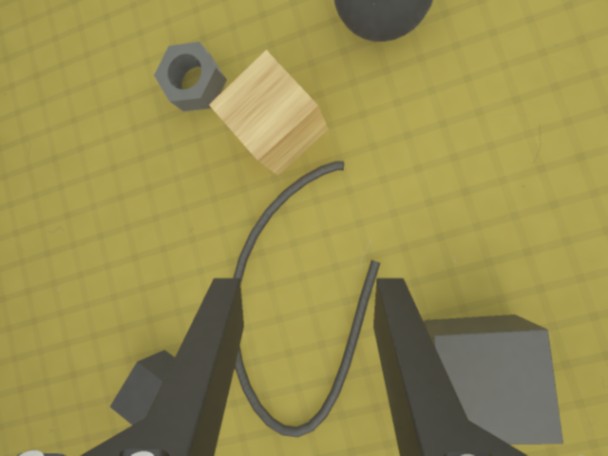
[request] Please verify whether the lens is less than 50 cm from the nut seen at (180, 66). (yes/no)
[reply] yes
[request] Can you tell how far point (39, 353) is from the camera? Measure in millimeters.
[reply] Around 313 mm.
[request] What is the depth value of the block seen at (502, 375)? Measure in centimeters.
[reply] Approximately 20.4 cm.
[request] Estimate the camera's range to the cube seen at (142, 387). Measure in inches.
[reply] 10.2 in from the camera.
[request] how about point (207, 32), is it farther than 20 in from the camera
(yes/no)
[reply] no
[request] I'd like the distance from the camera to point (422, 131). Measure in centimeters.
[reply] About 27.1 cm.
